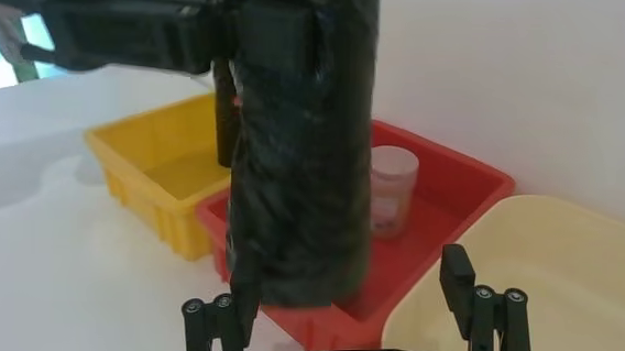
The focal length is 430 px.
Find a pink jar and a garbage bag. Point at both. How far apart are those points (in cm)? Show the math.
Pink jar: pixel (393, 164), depth: about 39.2 cm
Garbage bag: pixel (300, 173), depth: about 13.4 cm
Difference across the image: about 6.4 cm
Depth difference = 39.2 - 13.4 = 25.8 cm
Distance = sqrt(difference across the image^2 + depth difference^2) = sqrt(6.4^2 + 25.8^2) = 26.6 cm
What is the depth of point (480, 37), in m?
0.38
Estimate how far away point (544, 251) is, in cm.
39.2
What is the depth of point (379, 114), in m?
0.50
